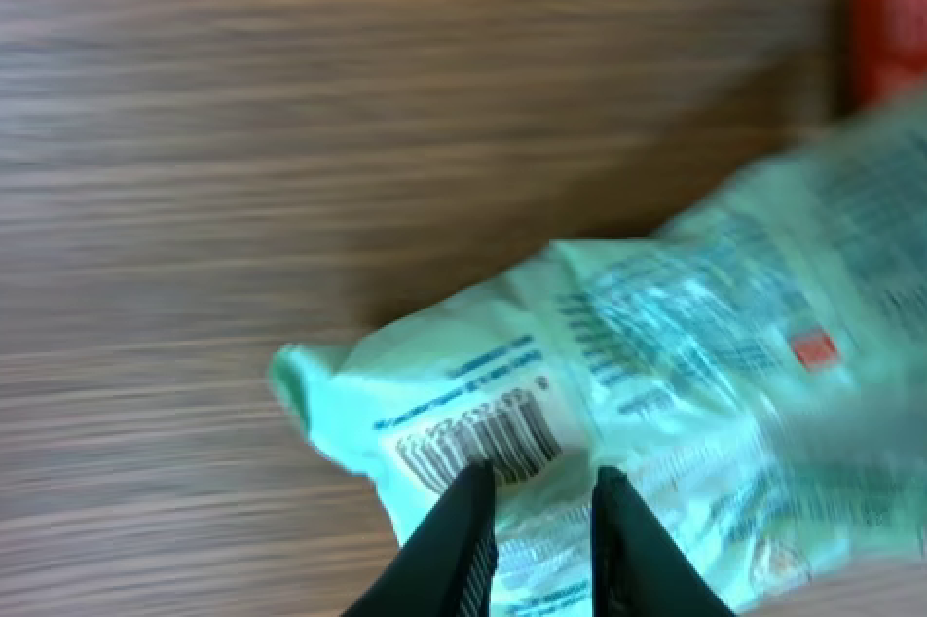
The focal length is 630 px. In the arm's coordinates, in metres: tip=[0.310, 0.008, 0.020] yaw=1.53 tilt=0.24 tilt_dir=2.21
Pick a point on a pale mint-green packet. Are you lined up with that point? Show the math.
Pale mint-green packet: pixel (764, 364)
Spot straight below the gripper: (539, 487)
Offset right in the image ≈ 0.040 m
Offset up in the image ≈ 0.015 m
Image right, in the arm's axes = (cos(yaw), sin(yaw)) = (cos(1.53), sin(1.53)) = (0.041, 0.999)
Image up, in the arm's axes = (-sin(yaw), cos(yaw)) = (-0.999, 0.041)
Move = offset right * image right + offset up * image up = 0.040 * (0.041, 0.999) + 0.015 * (-0.999, 0.041) = (-0.013, 0.041) m
New position = tip + move = (0.310, 0.008) + (-0.013, 0.041) = (0.297, 0.049) m
Distance to move = sqrt((-0.013)^2 + 0.041^2) = 0.043 m
Lined up (within 0.02 m)? 0.043 >= 0.02, so no
